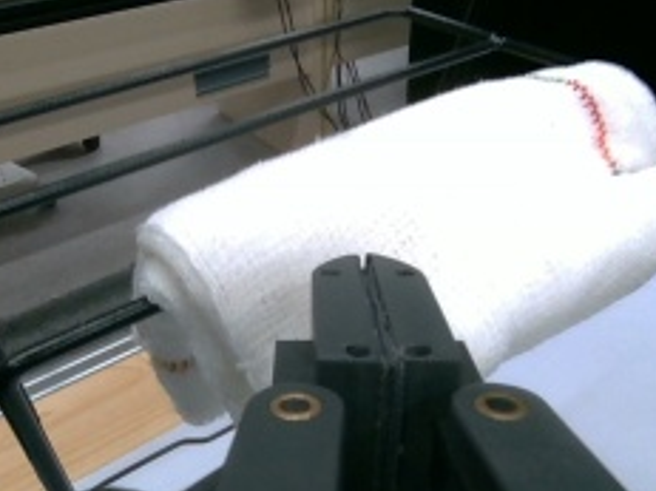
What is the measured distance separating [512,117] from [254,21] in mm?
1436

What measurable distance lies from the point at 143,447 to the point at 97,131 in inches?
44.00

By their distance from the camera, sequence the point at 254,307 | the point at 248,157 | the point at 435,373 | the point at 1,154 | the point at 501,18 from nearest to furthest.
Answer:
1. the point at 435,373
2. the point at 254,307
3. the point at 1,154
4. the point at 501,18
5. the point at 248,157

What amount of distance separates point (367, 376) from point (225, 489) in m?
0.027

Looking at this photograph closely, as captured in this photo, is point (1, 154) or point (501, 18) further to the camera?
point (501, 18)

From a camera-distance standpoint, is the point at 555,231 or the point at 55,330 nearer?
the point at 555,231

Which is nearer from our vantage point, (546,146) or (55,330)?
(546,146)

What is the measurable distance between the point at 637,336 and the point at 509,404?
0.468 meters

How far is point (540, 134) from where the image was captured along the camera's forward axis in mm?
153

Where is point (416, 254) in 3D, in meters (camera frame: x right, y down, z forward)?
(0.019, 0.002, 0.132)

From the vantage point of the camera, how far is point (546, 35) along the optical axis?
1519mm

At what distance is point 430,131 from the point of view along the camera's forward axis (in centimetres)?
14.8

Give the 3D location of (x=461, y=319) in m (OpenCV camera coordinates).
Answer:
(0.027, 0.015, 0.128)

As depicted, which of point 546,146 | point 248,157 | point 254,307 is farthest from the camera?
point 248,157

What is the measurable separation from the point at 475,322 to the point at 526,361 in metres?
0.354

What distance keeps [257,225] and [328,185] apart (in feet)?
0.061

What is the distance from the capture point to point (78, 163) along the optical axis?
1.867 meters

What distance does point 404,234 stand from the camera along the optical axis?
0.437 ft

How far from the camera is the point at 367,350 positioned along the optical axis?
8.0cm

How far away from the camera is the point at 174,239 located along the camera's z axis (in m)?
0.120

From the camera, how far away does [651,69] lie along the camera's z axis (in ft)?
4.391

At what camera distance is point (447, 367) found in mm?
77

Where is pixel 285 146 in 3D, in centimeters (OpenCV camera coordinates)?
(-13.4, -30.5, 191.4)
